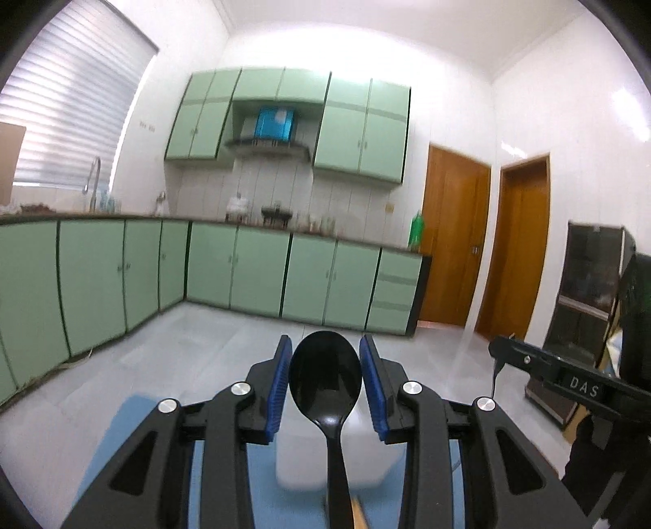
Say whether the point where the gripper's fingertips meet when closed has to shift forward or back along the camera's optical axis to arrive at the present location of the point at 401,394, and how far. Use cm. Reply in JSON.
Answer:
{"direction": "back", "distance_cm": 5.0}

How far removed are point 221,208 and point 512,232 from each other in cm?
317.6

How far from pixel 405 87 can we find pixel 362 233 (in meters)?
1.57

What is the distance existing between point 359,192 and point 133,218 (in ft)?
6.58

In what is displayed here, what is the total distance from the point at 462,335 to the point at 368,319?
1196 mm

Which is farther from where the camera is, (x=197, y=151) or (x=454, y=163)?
(x=454, y=163)

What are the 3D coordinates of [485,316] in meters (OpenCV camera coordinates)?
(1.843, 0.454, 2.422)

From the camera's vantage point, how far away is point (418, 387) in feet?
0.27

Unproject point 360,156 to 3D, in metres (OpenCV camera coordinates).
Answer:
(0.296, -1.011, 1.911)

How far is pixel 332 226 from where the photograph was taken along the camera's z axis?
2.05 m

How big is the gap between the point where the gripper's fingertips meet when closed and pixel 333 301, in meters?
1.92

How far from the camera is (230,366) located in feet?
4.17

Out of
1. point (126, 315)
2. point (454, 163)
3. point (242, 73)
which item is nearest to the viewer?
point (126, 315)

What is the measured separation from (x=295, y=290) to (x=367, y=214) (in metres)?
1.07

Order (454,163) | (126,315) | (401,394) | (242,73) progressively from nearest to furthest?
1. (401,394)
2. (126,315)
3. (242,73)
4. (454,163)

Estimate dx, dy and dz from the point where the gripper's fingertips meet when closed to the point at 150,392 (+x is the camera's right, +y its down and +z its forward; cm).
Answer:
(-80.7, 50.1, 72.0)

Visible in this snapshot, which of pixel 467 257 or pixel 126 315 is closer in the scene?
pixel 126 315

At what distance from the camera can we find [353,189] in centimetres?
238.4

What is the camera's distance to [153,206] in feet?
6.40

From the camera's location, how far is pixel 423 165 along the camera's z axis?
91.23 inches

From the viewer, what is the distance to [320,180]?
7.770 ft

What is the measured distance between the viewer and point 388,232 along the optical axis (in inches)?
96.75

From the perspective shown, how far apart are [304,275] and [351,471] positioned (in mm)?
1805

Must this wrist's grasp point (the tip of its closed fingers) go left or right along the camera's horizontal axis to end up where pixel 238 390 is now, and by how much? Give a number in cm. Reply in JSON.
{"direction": "left", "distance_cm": 3.2}

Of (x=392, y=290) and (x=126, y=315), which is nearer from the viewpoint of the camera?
(x=126, y=315)

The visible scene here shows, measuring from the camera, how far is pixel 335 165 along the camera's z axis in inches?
75.98

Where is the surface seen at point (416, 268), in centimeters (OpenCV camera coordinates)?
(75.7, -7.1, 198.3)
